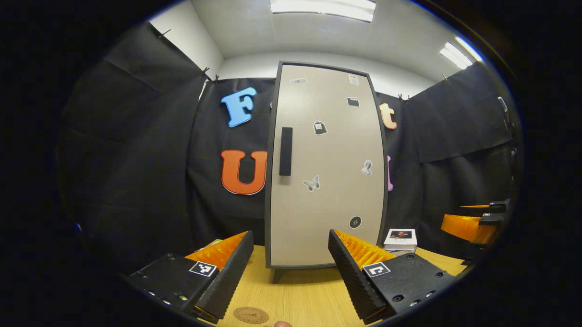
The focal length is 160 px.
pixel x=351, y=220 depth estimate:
394 mm
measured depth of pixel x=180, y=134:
749 mm
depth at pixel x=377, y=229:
387 mm
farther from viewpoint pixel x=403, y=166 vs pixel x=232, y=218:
pixel x=403, y=166
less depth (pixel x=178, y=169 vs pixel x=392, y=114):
pixel x=178, y=169
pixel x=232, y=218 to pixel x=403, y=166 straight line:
1266 mm
